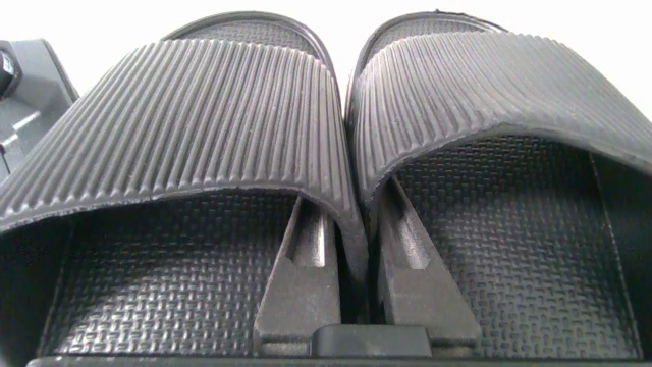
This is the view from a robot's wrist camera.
the surface at [564, 164]–the surface at [447, 190] distance: 4.9 centimetres
the surface at [62, 82] distance from lens: 35.4 centimetres
the surface at [51, 70] observed depth: 35.1 centimetres
the surface at [43, 48] range from camera: 35.7 centimetres
range to the surface at [447, 190]: 12.2 centimetres
estimated depth of the surface at [536, 172]: 13.0 centimetres
viewer distance to the surface at [503, 177]: 12.9 centimetres
the surface at [564, 164] camera distance: 12.8 centimetres
